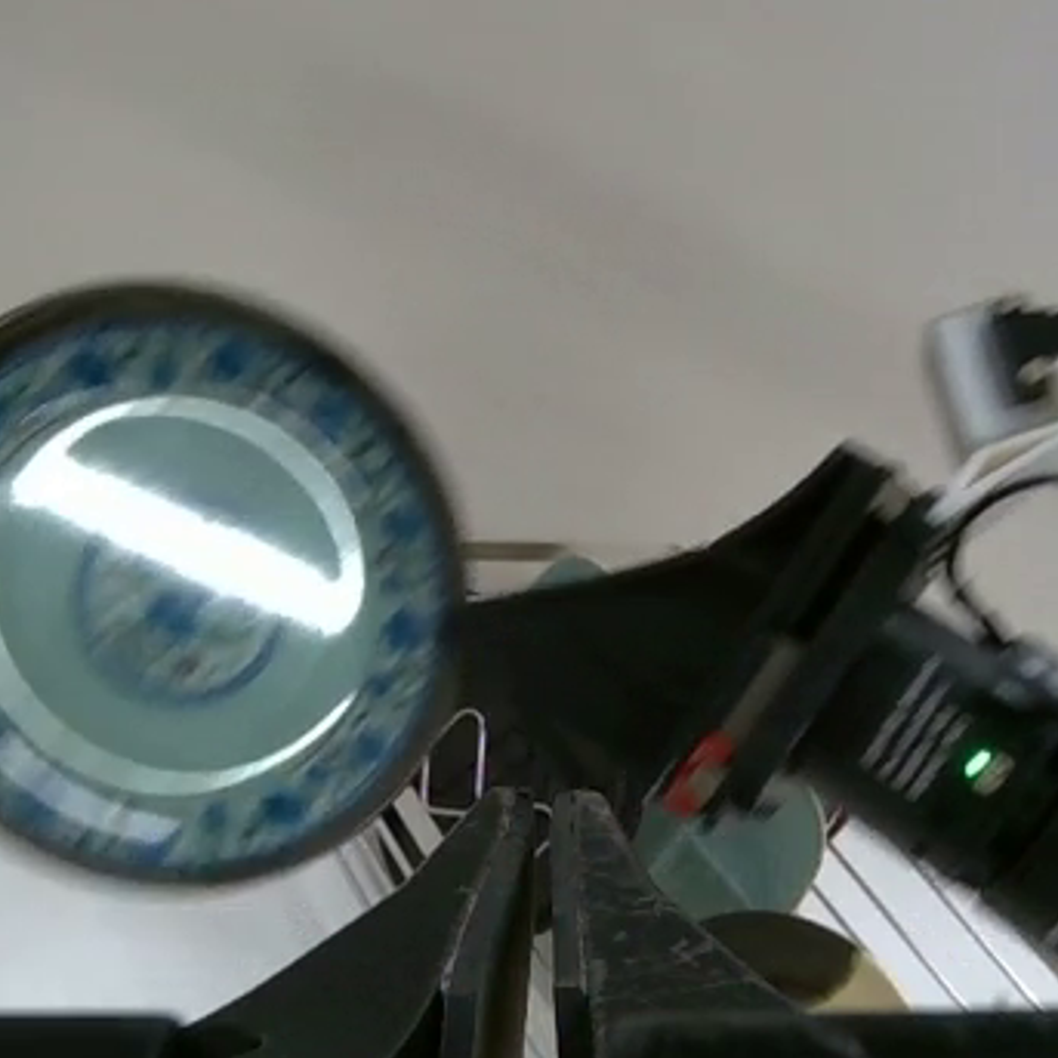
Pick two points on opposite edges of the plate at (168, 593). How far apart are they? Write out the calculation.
True span ≈ 14.4 cm
Edge pixels: (121, 875), (199, 291)
Span in the image = √((199 - 121)² + (875 - 291)²) = 589 px
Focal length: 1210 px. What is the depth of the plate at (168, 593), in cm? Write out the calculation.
Distance from the camera = focal length · true span / span in the image = 1210 · 14.4 / 589 = 29.6 cm
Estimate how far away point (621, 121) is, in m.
0.656
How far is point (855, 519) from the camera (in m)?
0.281
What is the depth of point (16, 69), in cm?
61.5
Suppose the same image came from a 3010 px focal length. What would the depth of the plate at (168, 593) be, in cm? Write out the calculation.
Distance from the camera = focal length · true span / span in the image = 3010 · 14.4 / 589 = 73.6 cm
